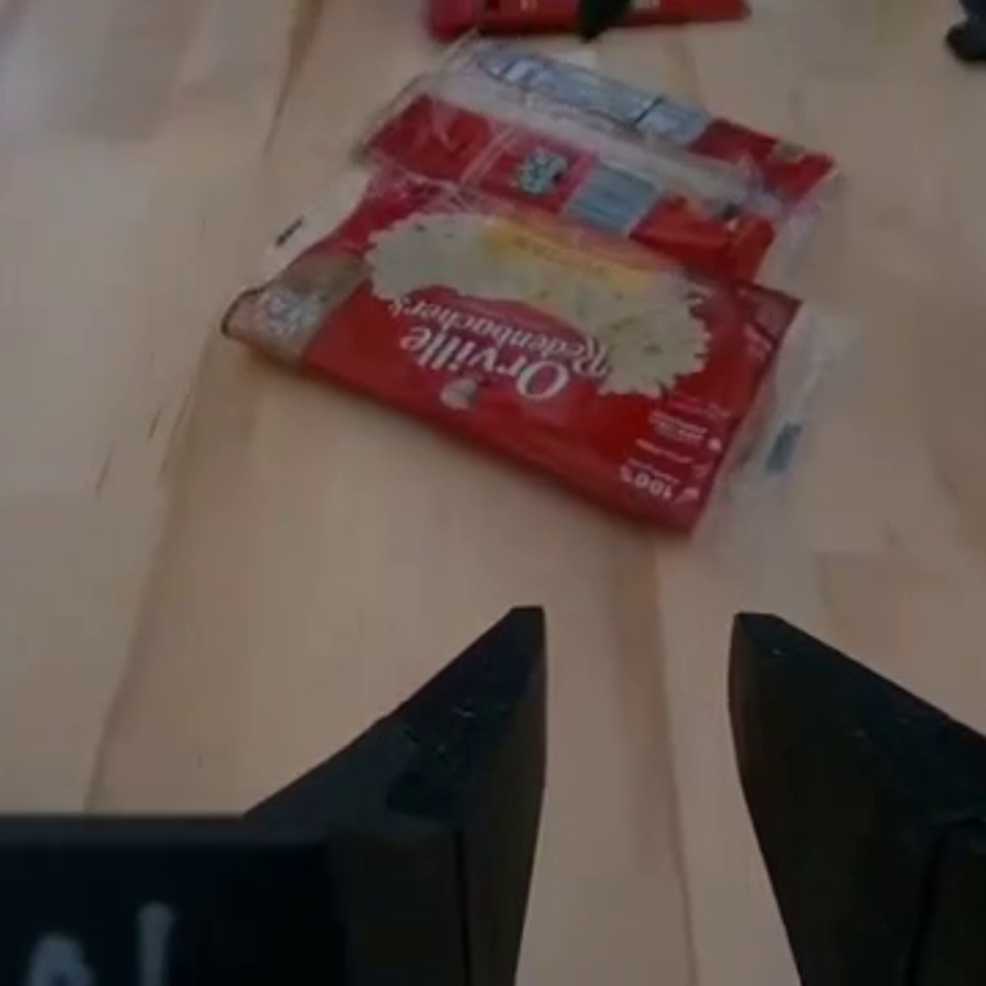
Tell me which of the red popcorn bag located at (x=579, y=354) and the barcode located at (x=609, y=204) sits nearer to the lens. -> Comparing the red popcorn bag located at (x=579, y=354) with the barcode located at (x=609, y=204), the nearer to the camera is the red popcorn bag.
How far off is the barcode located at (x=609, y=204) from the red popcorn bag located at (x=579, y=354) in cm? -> Going straight from the red popcorn bag located at (x=579, y=354) to the barcode located at (x=609, y=204) covers 7.7cm.
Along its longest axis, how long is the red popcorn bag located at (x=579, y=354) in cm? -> In real life, the red popcorn bag located at (x=579, y=354) is about 17.0cm long.
